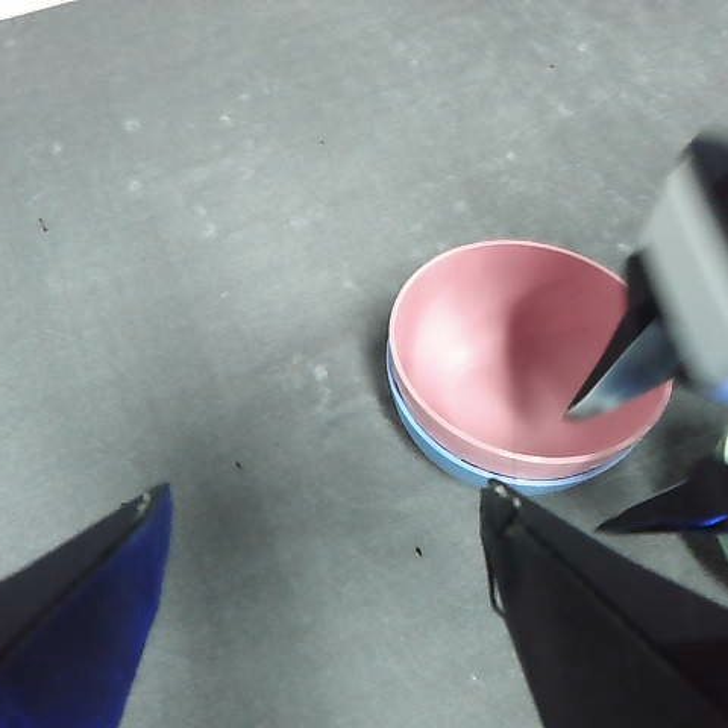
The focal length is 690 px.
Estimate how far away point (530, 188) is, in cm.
55.4
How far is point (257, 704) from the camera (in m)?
0.369
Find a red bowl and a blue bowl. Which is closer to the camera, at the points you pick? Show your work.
Red bowl: at (502, 325), depth ≈ 45.5 cm
Blue bowl: at (411, 423), depth ≈ 39.7 cm
Comparison: 39.7 < 45.5
Answer: blue bowl
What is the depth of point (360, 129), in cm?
59.8
